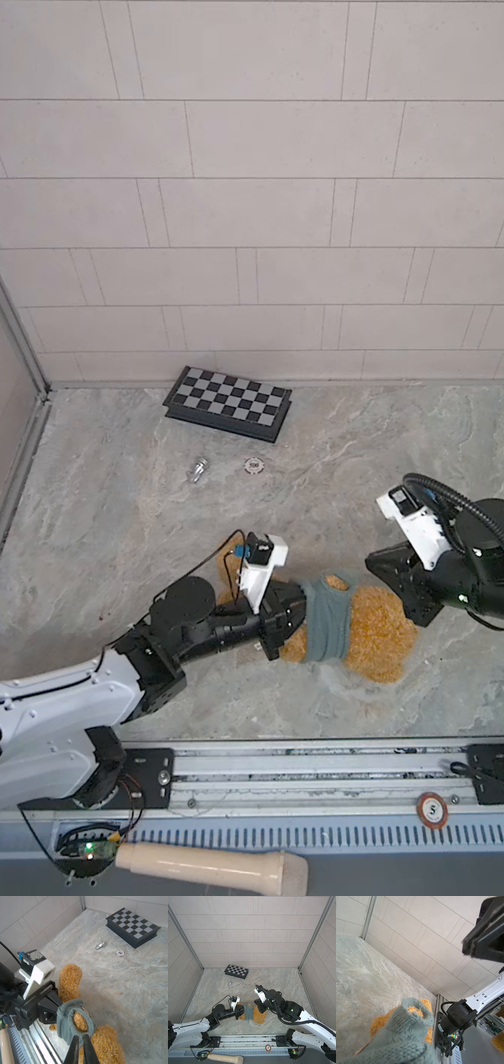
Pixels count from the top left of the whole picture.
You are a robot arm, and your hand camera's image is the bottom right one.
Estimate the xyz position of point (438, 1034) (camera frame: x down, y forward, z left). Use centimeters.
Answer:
(20.7, 37.9, -7.4)

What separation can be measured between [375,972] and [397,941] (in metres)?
0.334

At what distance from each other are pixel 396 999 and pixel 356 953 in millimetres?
338

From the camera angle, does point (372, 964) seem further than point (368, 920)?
No

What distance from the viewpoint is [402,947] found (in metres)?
0.703

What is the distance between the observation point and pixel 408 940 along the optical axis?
0.682m

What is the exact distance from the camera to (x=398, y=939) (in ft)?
2.274

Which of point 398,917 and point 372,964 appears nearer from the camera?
point 372,964

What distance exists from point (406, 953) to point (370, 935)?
327 millimetres

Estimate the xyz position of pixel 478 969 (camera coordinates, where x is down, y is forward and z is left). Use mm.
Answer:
(-58, 651, -366)

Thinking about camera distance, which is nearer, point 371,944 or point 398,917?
point 398,917

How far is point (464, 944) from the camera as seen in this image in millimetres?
90

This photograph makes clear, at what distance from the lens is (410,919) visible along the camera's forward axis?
2.111ft

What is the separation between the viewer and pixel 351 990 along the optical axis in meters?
0.300

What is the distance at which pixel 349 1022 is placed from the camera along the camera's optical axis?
224mm

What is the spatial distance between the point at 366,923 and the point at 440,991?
0.738m

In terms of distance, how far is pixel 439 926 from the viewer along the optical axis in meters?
0.625
